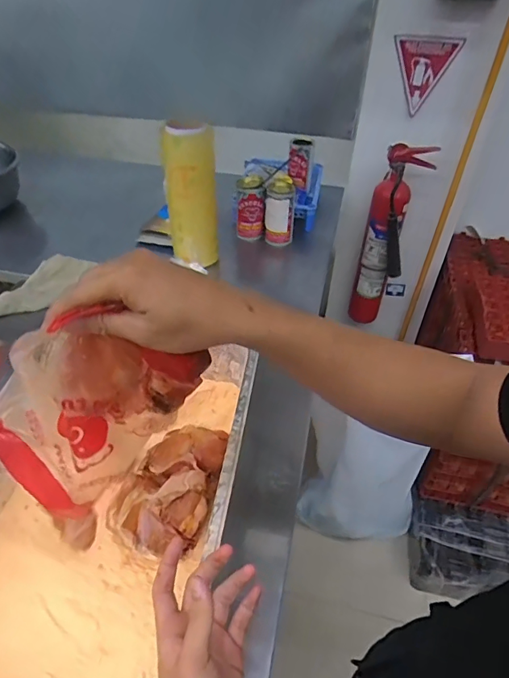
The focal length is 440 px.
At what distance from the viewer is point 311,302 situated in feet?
4.460

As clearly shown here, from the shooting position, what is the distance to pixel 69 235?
132.6 cm

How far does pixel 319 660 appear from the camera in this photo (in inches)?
47.46

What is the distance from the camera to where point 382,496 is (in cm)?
133.1

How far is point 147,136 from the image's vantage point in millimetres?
1543

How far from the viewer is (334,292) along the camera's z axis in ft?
6.254

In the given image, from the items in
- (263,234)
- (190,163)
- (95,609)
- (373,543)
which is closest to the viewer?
(95,609)

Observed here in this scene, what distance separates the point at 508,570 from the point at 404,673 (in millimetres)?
1146

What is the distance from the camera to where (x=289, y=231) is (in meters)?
1.143

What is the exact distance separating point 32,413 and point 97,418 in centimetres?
9.1

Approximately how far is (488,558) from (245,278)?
43.04 inches

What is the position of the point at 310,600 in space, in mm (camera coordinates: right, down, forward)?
(165, 773, 1309)

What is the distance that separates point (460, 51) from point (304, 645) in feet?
5.119

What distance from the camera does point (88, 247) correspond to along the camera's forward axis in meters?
1.340

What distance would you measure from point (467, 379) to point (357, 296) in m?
1.345

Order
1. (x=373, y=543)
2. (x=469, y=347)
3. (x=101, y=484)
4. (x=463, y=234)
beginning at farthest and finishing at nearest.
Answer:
(x=463, y=234)
(x=373, y=543)
(x=469, y=347)
(x=101, y=484)

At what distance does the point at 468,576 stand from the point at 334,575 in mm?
395

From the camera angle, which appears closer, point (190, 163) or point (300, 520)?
point (190, 163)

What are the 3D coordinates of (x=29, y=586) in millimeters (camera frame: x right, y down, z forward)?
(-270, 297, 532)

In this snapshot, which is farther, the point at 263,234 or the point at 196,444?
the point at 263,234

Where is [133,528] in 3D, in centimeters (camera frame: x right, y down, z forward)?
(-15.3, 24.1, 56.3)

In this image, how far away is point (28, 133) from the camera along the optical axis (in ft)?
4.048

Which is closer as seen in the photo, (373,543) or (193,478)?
(193,478)
